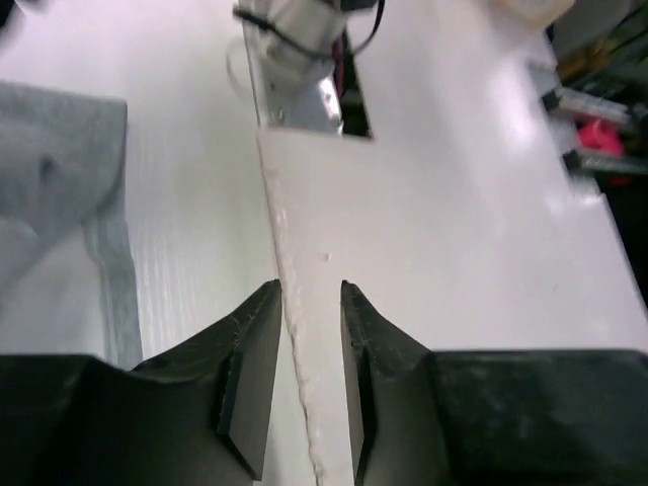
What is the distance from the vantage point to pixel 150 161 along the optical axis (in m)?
0.297

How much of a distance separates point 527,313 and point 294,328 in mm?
297

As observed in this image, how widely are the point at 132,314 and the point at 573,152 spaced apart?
2.114ft

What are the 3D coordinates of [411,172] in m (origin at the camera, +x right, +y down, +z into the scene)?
(0.091, -0.077, 0.430)

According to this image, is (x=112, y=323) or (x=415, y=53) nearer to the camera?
(x=112, y=323)

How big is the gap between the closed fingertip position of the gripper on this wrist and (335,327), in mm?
186

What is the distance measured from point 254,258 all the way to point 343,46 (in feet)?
0.897

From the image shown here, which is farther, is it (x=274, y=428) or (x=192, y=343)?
(x=274, y=428)

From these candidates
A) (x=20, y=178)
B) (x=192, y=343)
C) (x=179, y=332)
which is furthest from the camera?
(x=179, y=332)

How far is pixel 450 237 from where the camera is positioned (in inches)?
16.94

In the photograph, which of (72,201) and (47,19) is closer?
(72,201)

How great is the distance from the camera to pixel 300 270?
0.327 metres

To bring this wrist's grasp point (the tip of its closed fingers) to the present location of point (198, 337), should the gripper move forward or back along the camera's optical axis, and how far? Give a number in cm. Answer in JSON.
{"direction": "back", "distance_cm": 5.6}

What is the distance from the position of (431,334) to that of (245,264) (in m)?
0.189

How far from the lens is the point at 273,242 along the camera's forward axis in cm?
32.9

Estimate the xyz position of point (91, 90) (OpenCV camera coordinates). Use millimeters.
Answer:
(-174, -113, 289)

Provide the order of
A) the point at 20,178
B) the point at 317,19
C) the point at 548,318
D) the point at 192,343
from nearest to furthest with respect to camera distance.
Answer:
1. the point at 192,343
2. the point at 20,178
3. the point at 317,19
4. the point at 548,318

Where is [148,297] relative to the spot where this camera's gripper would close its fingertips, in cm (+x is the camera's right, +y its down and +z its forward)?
(-11.5, 1.8, 11.9)

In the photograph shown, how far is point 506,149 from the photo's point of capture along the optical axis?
54.4 cm

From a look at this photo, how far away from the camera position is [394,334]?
0.094m

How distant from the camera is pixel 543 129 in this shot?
0.614 metres

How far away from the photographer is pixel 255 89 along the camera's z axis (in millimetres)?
362

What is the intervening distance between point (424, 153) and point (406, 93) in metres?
0.078

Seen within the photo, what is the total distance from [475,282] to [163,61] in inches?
14.53

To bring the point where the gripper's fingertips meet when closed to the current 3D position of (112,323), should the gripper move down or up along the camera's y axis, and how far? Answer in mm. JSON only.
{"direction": "down", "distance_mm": 32}

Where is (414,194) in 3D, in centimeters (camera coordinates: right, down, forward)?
(9.2, -5.1, 42.2)

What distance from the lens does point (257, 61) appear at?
0.373 meters
